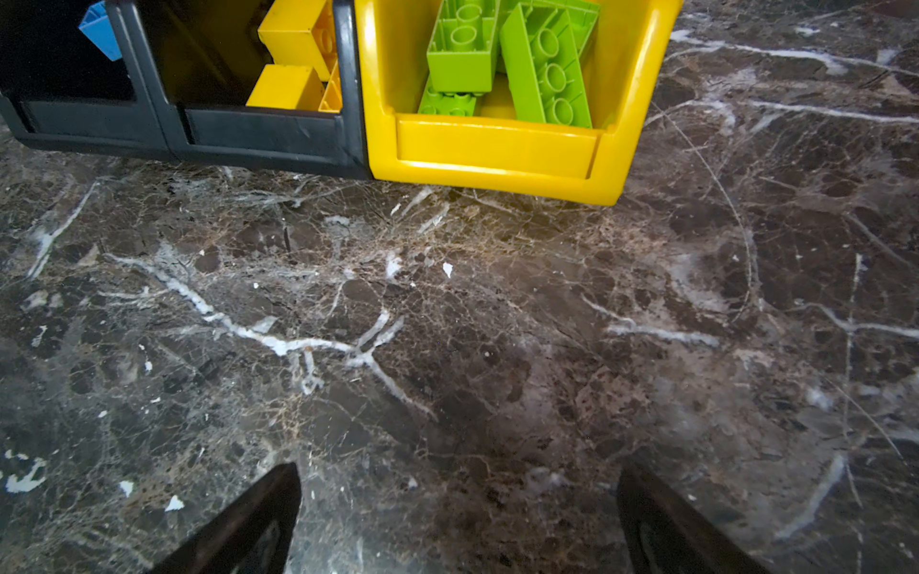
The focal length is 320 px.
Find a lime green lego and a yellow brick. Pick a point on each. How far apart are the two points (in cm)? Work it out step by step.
Lime green lego: at (537, 34), depth ~ 16.0 cm
Yellow brick: at (288, 88), depth ~ 18.3 cm
Offset across the image ~ 13.6 cm
Depth offset = 18.3 - 16.0 = 2.3 cm
Straight-line distance = sqrt(offset across the image**2 + depth offset**2) = sqrt(13.6**2 + 2.3**2) = 13.8 cm
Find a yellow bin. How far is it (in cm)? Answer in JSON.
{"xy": [493, 152], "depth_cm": 14.8}
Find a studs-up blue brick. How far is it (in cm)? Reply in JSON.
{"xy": [97, 30], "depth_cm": 20.3}
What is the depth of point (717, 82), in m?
0.20
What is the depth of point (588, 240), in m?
0.17
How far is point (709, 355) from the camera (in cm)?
14.4
